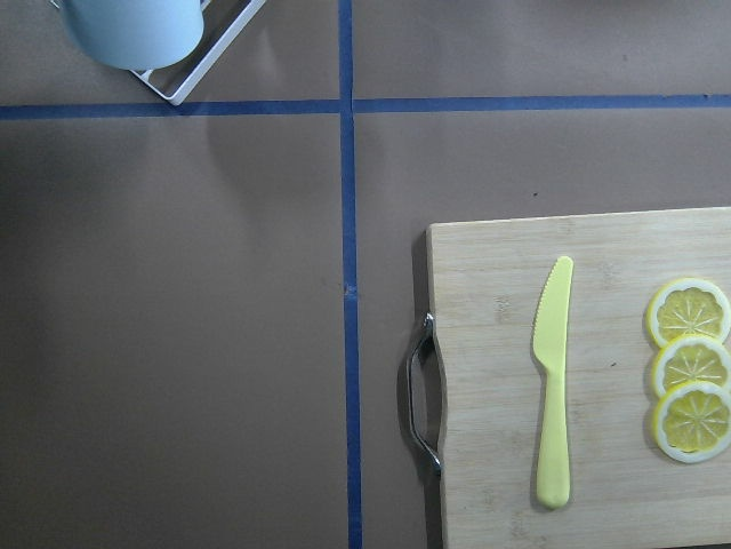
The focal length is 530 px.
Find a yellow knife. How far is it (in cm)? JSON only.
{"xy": [552, 315], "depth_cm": 37.0}
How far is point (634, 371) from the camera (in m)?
0.372
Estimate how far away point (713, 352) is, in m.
0.370
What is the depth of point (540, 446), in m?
0.367
